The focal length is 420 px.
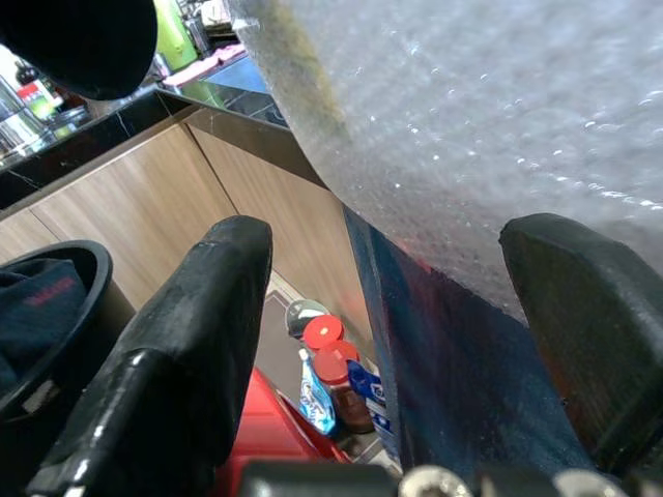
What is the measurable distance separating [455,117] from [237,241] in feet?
0.239

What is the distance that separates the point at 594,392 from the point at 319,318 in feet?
2.858

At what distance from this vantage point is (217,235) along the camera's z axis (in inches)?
3.09

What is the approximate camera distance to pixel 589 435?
69 millimetres

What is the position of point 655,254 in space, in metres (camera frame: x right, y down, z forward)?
(0.073, 0.004, 0.094)

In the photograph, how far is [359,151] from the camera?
0.181 meters

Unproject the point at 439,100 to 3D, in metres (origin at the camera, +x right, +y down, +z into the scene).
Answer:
(0.030, -0.039, 0.118)

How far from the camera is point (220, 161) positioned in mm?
882

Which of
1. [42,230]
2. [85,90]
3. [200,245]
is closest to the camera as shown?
[200,245]

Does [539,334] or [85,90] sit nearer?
[539,334]

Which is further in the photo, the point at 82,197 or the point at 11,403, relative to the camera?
the point at 82,197

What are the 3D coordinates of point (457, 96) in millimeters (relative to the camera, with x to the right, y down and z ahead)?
(33, -38, 111)

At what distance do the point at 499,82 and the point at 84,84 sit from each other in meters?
0.223

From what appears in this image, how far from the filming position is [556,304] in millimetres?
79

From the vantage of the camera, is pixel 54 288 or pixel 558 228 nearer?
pixel 558 228

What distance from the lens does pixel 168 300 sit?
6.1 cm

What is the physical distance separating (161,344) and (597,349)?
0.067m

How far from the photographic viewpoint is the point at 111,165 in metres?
1.016

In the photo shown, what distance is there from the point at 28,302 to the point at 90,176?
0.809 meters

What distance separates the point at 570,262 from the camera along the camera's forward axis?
7.3 centimetres

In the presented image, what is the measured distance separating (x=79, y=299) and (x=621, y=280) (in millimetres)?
396

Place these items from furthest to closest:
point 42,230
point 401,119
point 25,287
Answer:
point 42,230 → point 25,287 → point 401,119

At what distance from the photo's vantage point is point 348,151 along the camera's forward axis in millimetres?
191
